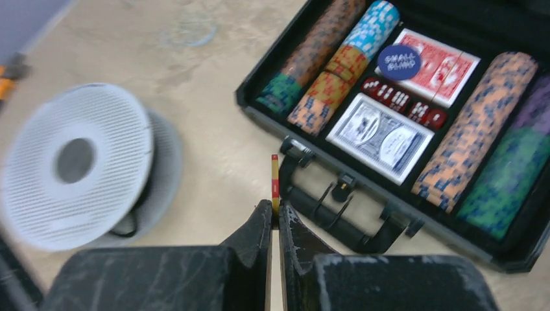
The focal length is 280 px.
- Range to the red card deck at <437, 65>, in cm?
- About 31 centimeters
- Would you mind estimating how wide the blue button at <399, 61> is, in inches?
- About 2 inches
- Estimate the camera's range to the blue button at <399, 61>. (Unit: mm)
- About 318 millimeters
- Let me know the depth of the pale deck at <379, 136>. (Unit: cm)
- About 30 centimeters
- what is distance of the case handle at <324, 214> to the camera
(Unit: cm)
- About 29 centimeters
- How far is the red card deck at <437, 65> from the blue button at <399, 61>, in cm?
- About 4 centimeters
